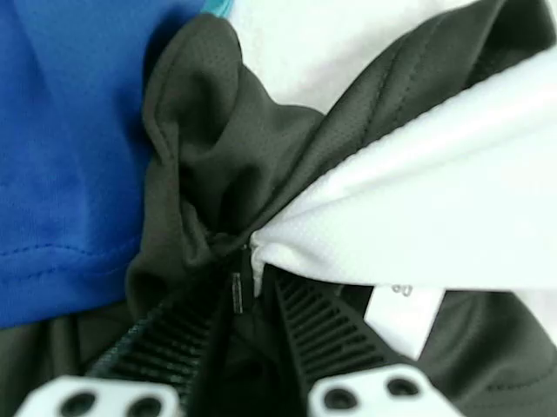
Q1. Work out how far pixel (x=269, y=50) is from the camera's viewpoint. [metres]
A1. 0.138 m

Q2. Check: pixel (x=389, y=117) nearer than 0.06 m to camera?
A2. no

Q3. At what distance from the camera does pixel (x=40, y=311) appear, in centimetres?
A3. 12.1 cm

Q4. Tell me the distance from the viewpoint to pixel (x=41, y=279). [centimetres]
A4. 12.1 cm

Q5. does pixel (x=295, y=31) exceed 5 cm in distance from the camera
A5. yes

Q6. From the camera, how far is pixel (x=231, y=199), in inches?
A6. 4.4 in

